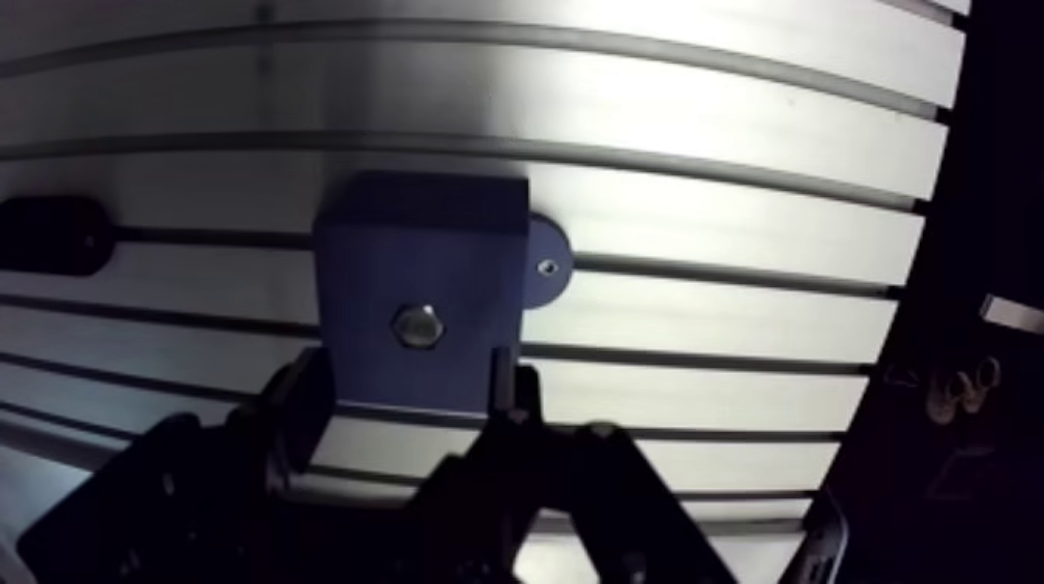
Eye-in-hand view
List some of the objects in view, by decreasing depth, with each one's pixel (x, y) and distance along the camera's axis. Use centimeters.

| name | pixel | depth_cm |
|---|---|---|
| black plastic part | [59, 235] | 25.6 |
| silver hex bolt | [420, 326] | 20.9 |
| blue block | [389, 246] | 19.6 |

